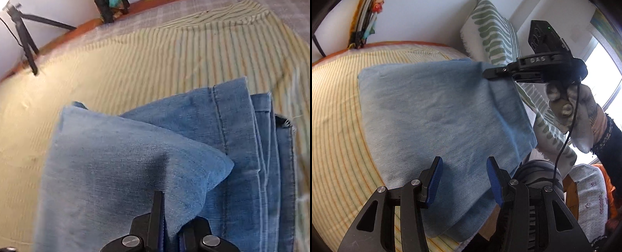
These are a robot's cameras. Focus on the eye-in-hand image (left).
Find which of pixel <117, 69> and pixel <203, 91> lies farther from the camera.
pixel <117, 69>

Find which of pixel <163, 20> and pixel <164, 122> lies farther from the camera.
pixel <163, 20>

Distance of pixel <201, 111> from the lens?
174 mm

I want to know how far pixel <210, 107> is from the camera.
171 mm

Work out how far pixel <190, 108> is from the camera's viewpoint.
179 mm

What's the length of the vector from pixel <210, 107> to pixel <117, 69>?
220 mm

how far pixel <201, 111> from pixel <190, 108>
10 mm

